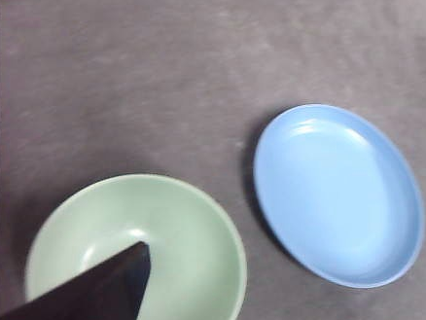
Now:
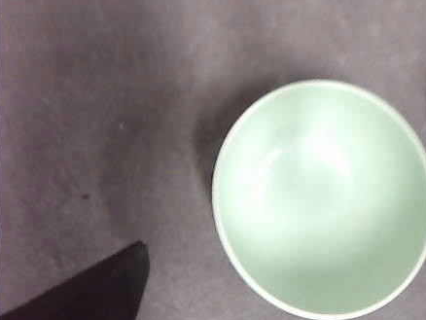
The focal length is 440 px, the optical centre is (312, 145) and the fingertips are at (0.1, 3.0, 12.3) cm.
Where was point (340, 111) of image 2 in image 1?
[153, 198]
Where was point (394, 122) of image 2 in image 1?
[204, 201]
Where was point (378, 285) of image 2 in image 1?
out of view
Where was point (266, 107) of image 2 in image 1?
[77, 205]
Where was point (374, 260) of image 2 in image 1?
out of view
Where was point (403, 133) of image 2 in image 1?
[213, 211]
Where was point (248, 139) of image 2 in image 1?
[63, 235]
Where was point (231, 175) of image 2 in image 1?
[47, 272]
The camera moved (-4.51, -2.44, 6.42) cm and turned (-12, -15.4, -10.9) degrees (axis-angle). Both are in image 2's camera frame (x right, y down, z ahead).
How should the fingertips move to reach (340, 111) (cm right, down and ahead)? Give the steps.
Match in image 1: (153, 198)
Lens distortion: small
Without the rotation = (153, 198) rotated by (12, 15.4, 10.9) degrees = (279, 87)
Shift in x = 279 − 340 = -61 px
Pixels from centre = 279 − 312 = -33 px
Depth = (focal length × move right − pixels from centre × move ahead) / shift = (440 × (-4.51) − (-33) × 6.42) / (-61) = (-1984.4 − (-211.86)) / (-61) = -1772.54 / (-61) = 29.1 cm
Right of the camera = (x − centre x) × depth / focal length = (340 − 312) × 29.1 / 440 = 1.9 cm
Down from the camera = (y − centre y) × depth / focal length = (111 − 145) × 29.1 / 440 = -2.2 cm
From the fingertips = (right, down, depth) − fingertips = (1.9, -2.2, 29.1) − (0.1, 3.0, 12.3) = (1.8, -5.2, 16.8) cm
Would the fingertips close on that exact spot? no
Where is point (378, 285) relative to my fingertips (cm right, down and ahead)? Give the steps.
Match in image 1: out of view, so can't triangulate
Depth by eye ≈ 26.2 cm
Right of the camera = (x − centre x) × depth / focal length = (378 − 312) × 26.2 / 440 = 3.9 cm
Down from the camera = (y − centre y) × depth / focal length = (285 − 145) × 26.2 / 440 = 8.3 cm
From the fingertips = (right, down, depth) − fingertips = (3.9, 8.3, 26.2) − (0.1, 3.0, 12.3) = (3.8, 5.3, 13.9) cm
Would the fingertips close on that exact spot? no
